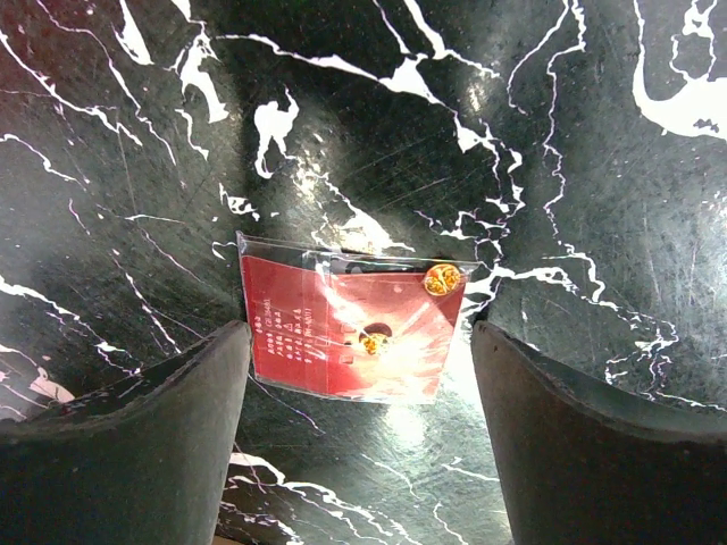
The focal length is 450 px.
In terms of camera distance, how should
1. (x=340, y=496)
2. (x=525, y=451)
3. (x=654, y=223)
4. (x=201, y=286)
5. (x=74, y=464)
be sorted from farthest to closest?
(x=340, y=496)
(x=201, y=286)
(x=654, y=223)
(x=525, y=451)
(x=74, y=464)

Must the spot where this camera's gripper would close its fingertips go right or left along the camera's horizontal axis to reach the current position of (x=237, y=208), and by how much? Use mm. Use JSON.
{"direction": "left", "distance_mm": 35}

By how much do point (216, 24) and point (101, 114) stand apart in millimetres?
39

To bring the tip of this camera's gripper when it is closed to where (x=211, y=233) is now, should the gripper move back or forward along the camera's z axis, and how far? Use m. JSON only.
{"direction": "back", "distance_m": 0.018}

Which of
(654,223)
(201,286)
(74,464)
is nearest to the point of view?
(74,464)

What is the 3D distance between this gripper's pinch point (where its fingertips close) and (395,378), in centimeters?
2.8

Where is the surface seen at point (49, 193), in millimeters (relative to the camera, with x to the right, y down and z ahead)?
(-91, -24, 125)

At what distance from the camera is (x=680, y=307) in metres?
0.14

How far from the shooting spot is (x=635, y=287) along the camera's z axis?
135 millimetres

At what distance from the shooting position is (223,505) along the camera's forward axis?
24.8 centimetres

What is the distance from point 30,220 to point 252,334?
0.245 feet

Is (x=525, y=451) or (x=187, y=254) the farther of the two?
(x=187, y=254)

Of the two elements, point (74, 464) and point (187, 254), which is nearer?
point (74, 464)

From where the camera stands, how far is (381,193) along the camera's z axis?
0.12 m

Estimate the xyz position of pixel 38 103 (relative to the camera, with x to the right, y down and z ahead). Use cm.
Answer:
(-8.2, -4.3, 10.9)

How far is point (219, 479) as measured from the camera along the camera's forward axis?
116 mm

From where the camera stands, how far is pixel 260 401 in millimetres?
183

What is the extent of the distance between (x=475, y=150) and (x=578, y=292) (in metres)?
0.06

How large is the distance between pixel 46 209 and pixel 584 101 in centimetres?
14.8

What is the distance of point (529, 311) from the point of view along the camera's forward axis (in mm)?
144

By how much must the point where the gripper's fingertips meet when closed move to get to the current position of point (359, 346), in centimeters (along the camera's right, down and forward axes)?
(-0.1, 0.5, 0.5)

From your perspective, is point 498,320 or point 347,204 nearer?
point 347,204

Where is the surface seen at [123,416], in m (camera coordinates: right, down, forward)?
(-0.041, 0.023, 0.074)

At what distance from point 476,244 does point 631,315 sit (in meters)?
0.06

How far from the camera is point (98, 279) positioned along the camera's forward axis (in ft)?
0.47

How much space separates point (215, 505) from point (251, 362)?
0.200ft

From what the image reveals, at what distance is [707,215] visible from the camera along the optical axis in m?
0.12
